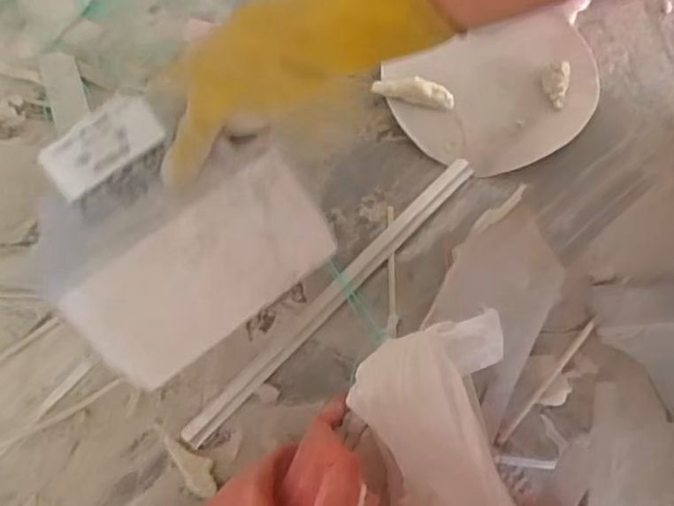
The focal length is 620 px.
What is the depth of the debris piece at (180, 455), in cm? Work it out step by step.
Endpoints: (160, 423), (201, 498)
Physical size: about 6.9 cm
Size in the image = sqrt((201 - 160)^2 + (498 - 423)^2) = 85 px
Distance from the camera = focal length * physical size / size in the image = 620 * 6.9 / 85 = 50.3 cm
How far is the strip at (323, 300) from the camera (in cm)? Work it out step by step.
Endpoints: (186, 443), (469, 163)
Physical size: about 35.0 cm
Size in the image = sqrt((469 - 186)^2 + (443 - 163)^2) = 398 px
Distance from the camera = focal length * physical size / size in the image = 620 * 35.0 / 398 = 54.5 cm
